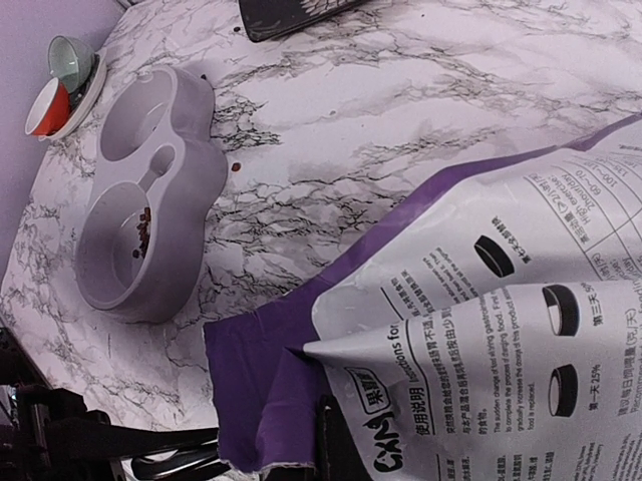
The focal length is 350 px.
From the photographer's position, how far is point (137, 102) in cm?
38.7

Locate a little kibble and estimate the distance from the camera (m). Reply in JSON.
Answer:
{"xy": [141, 232], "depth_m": 0.338}

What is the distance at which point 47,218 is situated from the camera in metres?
0.461

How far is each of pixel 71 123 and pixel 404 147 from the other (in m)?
0.552

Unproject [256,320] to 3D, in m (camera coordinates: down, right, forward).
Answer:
(0.035, -0.024, 0.143)

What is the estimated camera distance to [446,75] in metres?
0.274

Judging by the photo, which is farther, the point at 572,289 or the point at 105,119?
the point at 105,119

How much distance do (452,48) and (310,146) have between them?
0.171m

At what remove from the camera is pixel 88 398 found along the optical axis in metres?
0.331

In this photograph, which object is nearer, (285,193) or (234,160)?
(285,193)

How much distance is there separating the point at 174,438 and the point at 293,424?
9.6 centimetres

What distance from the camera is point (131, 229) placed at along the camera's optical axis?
0.343m

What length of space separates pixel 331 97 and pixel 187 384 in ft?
0.989

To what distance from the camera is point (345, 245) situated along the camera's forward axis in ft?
0.880

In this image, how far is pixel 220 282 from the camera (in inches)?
11.85

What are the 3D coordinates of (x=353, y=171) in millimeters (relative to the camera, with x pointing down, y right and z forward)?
(-55, 34, 282)

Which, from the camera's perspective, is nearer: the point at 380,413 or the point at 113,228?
the point at 380,413

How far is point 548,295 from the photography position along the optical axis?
7.6 cm
